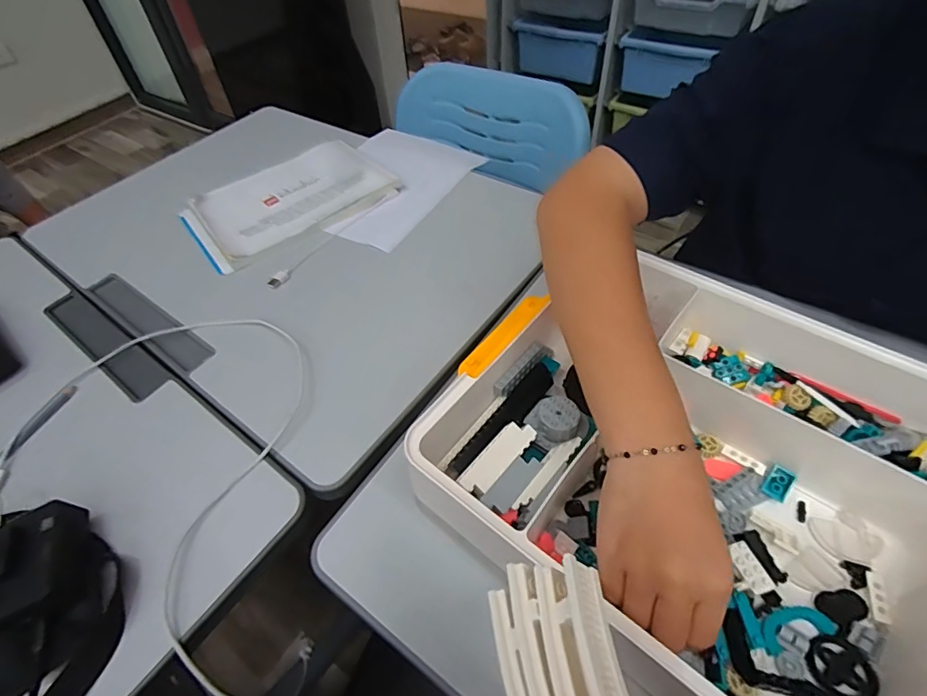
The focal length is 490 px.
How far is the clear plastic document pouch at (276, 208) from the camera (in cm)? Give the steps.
Edge pixels: (201, 249), (377, 165)
Actual size ≈ 29.3 cm
Size in pixels = sqrt((377 - 201)^2 + (249 - 165)^2) = 195 px
Depth = focal length * actual size / size in pixels = 490 * 29.3 / 195 = 73.6 cm
